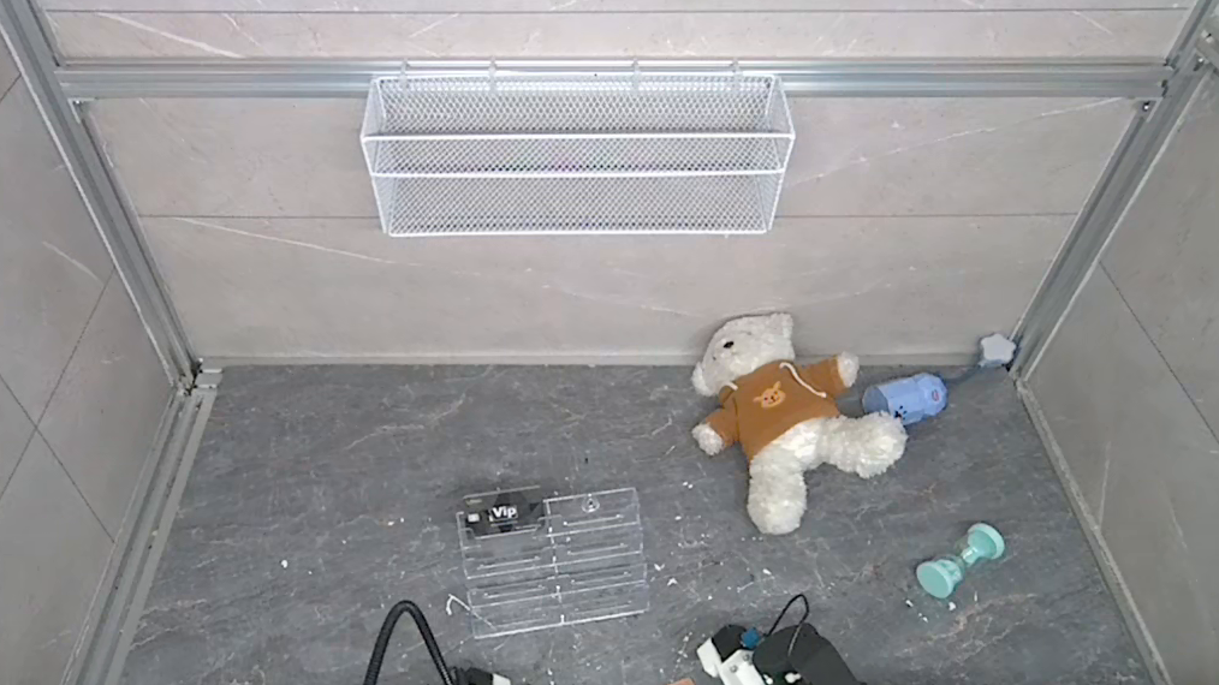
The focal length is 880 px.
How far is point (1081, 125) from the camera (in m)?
0.995
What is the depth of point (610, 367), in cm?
123.5
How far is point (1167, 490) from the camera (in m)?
1.003
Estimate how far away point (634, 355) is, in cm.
126.6
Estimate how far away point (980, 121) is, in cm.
99.9
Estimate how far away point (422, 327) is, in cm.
123.3
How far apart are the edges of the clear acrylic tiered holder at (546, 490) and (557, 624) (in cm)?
15.1
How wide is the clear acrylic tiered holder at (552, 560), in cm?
20.5
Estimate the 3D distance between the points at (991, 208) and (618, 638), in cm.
69.9
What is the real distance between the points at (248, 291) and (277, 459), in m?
0.239
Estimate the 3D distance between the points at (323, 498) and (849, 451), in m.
0.634
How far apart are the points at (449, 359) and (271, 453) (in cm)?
27.8
